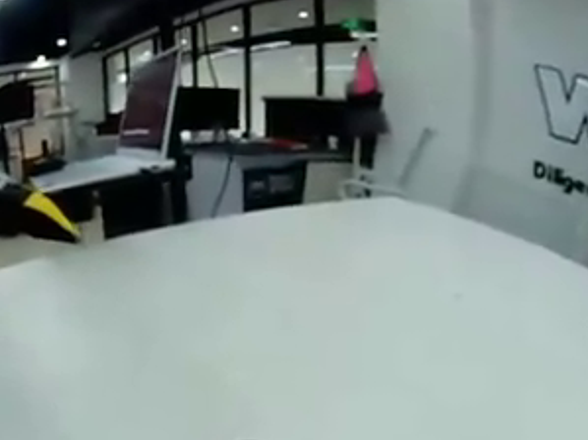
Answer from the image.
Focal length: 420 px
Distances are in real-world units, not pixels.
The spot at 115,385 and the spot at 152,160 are 545 mm apart.
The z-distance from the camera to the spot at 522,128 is 1803 mm.
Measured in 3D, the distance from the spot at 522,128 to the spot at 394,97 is 723 mm.
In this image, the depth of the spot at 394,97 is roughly 2232 mm.
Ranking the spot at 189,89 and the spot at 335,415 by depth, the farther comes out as the spot at 189,89.
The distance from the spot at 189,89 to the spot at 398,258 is 2087 mm.
